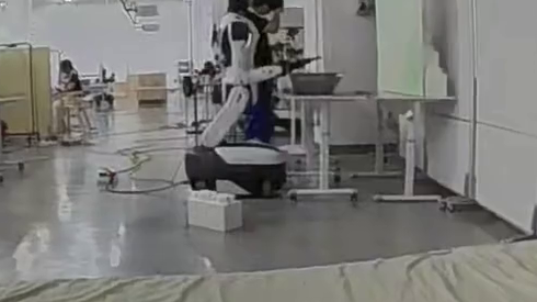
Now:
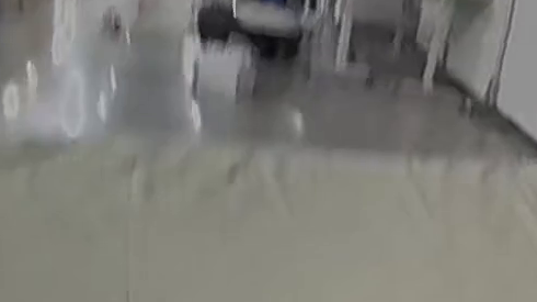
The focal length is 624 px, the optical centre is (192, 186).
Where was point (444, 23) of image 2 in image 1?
[419, 133]
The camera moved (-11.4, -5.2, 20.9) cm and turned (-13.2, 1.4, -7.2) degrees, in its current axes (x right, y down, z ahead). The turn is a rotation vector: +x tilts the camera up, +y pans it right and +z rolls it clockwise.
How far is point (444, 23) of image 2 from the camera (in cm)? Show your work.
Match in image 1: (419, 133)
Lens distortion: too large to triangulate
Depth ≈ 413.4 cm
